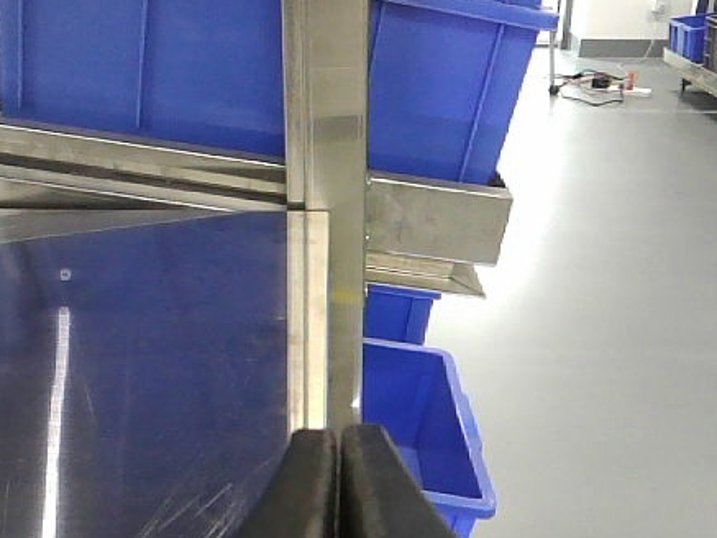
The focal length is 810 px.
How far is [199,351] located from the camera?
0.437 meters

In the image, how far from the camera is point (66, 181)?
651 millimetres

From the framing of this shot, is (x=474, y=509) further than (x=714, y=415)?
No

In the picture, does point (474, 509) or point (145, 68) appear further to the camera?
point (474, 509)

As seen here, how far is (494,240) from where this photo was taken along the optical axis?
0.725 meters

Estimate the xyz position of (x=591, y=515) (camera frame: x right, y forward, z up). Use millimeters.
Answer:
(420, 1477, -448)

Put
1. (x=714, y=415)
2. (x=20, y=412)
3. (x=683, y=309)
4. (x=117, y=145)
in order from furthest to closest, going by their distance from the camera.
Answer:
(x=683, y=309) > (x=714, y=415) > (x=117, y=145) > (x=20, y=412)

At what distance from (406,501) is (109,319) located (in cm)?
40.3

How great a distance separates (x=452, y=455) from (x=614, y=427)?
2.382 feet

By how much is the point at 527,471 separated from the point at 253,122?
1105 millimetres

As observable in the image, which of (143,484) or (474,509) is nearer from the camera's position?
(143,484)

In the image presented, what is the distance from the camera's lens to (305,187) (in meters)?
0.646

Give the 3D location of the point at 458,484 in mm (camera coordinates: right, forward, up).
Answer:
(133, 1087, -290)

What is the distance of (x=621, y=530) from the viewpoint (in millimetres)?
1444

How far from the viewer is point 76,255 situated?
549 mm

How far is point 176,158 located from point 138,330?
25.2 cm

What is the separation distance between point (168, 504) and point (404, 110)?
47.0 centimetres

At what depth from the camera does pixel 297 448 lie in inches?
4.13

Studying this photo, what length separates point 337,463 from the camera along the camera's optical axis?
0.339ft

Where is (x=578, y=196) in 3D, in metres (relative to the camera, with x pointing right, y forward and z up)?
(0.814, 3.051, 0.270)

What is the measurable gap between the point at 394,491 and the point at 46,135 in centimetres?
63.8

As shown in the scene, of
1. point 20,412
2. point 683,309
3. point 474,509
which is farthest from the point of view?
point 683,309

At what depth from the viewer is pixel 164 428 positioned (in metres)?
0.372
